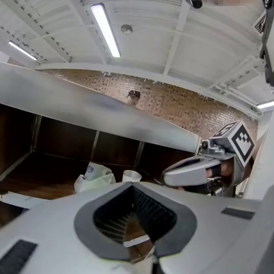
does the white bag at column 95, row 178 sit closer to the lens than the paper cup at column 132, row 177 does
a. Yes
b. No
a
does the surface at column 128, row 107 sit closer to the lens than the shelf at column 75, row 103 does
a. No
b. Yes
a
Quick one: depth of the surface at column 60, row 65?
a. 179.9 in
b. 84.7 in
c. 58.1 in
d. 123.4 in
b
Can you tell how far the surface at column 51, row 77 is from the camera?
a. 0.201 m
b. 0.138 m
b
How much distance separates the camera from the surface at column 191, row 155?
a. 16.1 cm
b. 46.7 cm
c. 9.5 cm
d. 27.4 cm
b
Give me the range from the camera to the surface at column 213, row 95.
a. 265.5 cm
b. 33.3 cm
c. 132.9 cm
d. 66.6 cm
a
